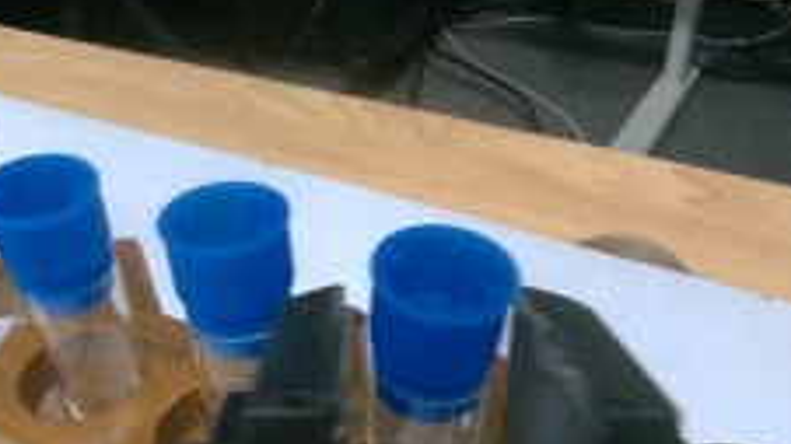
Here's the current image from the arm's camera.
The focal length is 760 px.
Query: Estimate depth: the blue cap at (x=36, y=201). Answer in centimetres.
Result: 10.5
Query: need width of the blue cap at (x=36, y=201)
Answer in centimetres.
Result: 1.4
